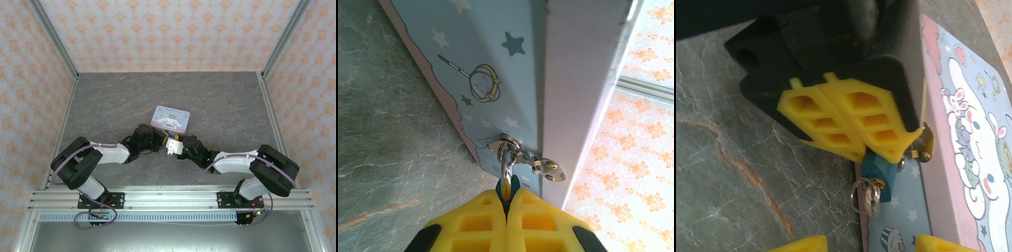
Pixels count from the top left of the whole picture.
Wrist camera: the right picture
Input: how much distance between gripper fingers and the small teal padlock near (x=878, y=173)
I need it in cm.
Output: around 3.5 cm
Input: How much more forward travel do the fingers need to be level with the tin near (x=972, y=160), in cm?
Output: around 6.5 cm
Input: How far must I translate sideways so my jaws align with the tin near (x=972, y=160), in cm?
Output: 6.0 cm right
